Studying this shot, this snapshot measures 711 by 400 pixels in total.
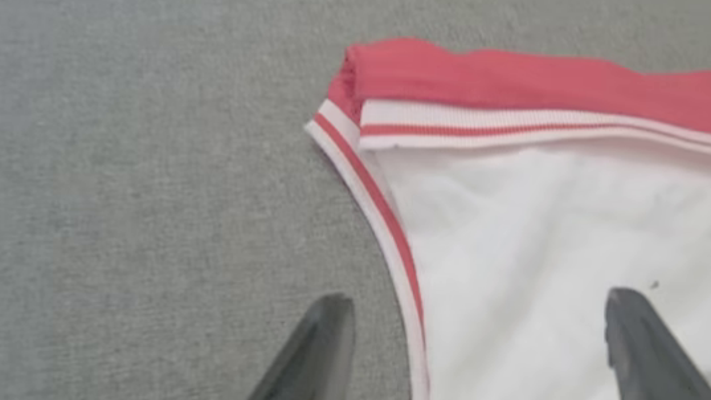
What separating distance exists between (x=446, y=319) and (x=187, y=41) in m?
0.144

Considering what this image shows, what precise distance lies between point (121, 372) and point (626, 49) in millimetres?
215

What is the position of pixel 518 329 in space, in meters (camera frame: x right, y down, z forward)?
(0.042, 0.033, 0.162)

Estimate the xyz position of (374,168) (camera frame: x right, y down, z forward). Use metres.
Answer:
(0.006, -0.009, 0.195)

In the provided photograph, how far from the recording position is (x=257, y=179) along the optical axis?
20.5 cm

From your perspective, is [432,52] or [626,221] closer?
[626,221]

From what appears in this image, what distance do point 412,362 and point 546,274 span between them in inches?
1.68

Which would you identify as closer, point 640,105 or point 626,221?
point 626,221

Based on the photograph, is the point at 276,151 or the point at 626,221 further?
the point at 276,151

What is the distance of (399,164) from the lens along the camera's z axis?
0.191 meters

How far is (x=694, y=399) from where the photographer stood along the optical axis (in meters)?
0.075

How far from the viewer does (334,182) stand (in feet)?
0.670

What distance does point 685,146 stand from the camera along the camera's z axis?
0.567 ft

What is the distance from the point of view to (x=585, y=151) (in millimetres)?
181

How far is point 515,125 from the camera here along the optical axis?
0.621ft

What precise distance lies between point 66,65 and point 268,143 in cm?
7.7

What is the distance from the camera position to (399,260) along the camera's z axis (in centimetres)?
18.3

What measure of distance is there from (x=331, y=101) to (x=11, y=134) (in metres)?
0.096

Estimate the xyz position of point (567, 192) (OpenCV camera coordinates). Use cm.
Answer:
(5.9, -0.2, 17.6)

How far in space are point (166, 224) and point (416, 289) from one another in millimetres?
73

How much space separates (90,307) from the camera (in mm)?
177
